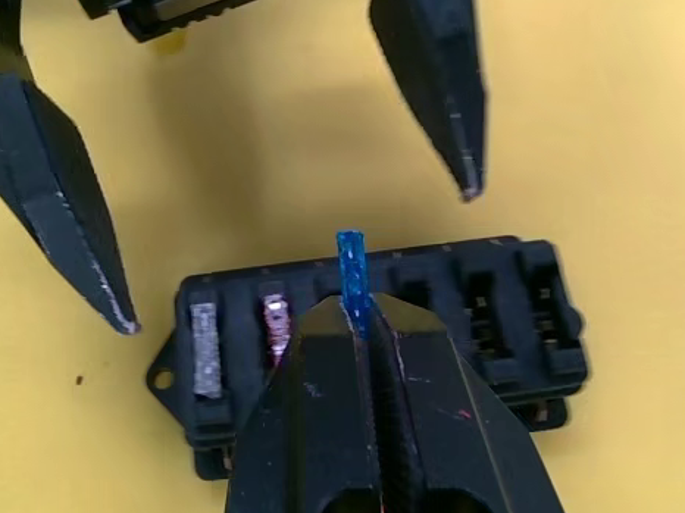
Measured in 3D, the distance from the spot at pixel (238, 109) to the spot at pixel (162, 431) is 3.7 inches.
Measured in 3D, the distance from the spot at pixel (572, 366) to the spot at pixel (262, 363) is 2.6 inches.
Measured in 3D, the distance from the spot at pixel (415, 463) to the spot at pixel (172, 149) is 5.1 inches.
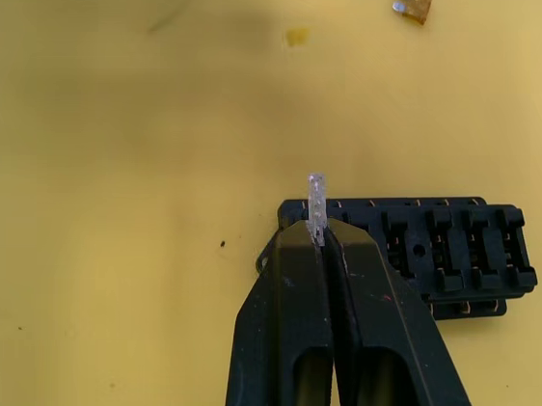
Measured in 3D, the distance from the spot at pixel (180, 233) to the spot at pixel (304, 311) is 3.9 inches.
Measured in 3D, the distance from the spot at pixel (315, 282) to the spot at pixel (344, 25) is 6.3 inches.
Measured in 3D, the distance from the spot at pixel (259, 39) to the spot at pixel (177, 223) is 3.7 inches.
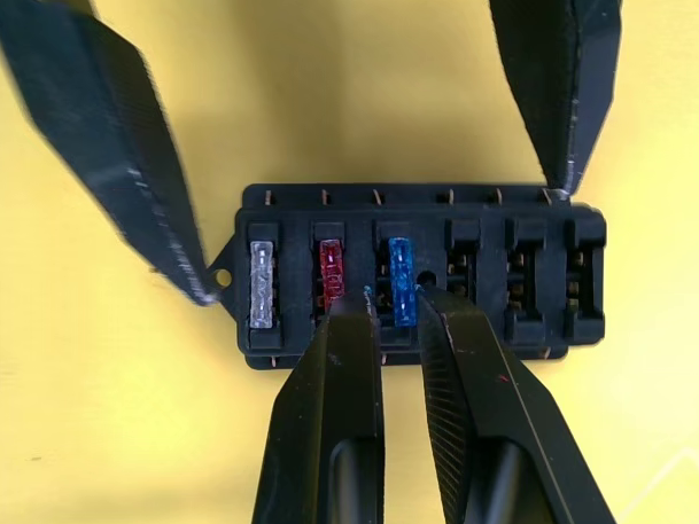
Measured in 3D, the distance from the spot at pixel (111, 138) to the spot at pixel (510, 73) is 3.2 inches.
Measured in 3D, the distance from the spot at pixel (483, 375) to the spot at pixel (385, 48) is 4.0 inches.
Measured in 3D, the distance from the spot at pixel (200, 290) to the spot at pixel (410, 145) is 3.0 inches.
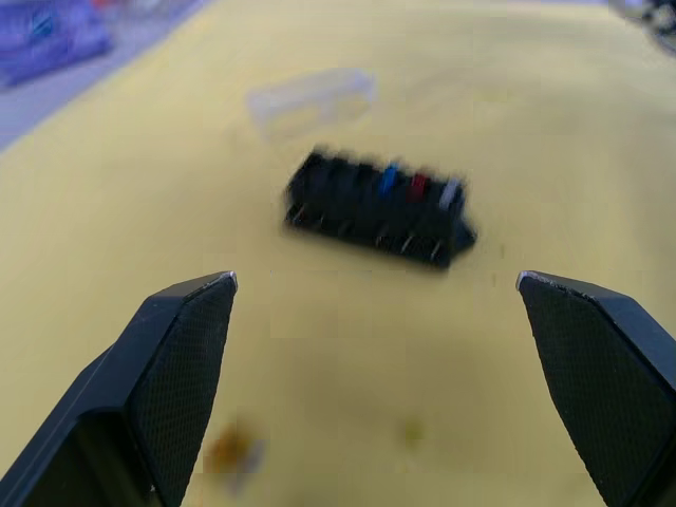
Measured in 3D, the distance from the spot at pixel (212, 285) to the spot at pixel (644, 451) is 3.2 inches.
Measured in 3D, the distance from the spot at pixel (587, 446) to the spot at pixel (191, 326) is 3.0 inches.
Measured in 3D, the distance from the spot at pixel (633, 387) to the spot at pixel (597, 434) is 0.6 inches.
